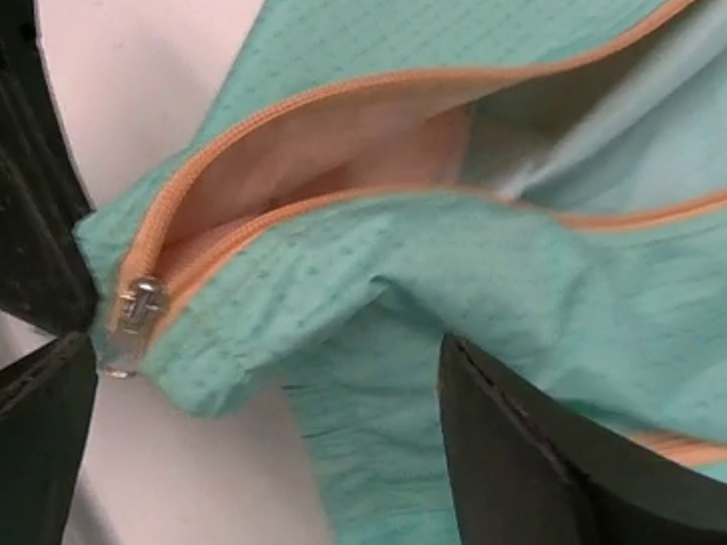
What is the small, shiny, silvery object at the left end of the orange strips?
A zipper slider
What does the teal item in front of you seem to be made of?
It seems to be made of thin, flexible fabric.
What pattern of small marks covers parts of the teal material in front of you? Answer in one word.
Dots
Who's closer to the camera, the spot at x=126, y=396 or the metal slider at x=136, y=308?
The metal slider at x=136, y=308.
